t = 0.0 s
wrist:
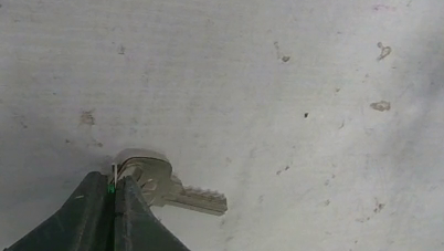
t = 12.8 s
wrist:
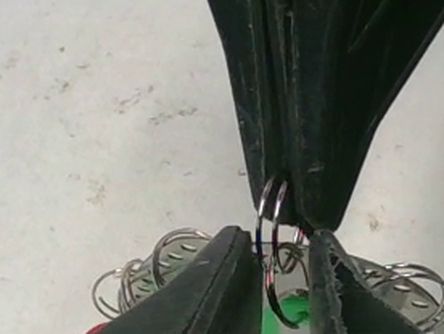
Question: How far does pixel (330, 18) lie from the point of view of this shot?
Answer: 132 millimetres.

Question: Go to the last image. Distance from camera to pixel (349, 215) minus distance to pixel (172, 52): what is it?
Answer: -120 millimetres.

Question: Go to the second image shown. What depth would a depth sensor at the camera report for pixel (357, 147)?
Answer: 151 millimetres.

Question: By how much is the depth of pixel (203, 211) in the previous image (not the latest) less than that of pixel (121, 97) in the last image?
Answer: 272 millimetres.

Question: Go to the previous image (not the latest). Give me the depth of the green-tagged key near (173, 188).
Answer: 170 millimetres.

